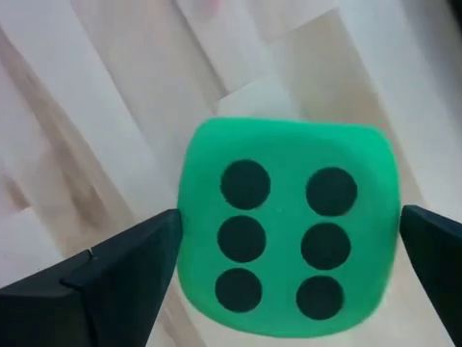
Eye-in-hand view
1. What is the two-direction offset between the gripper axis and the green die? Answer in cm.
0.4 cm to the left and 1.2 cm up
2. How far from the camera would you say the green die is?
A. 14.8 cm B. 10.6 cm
B
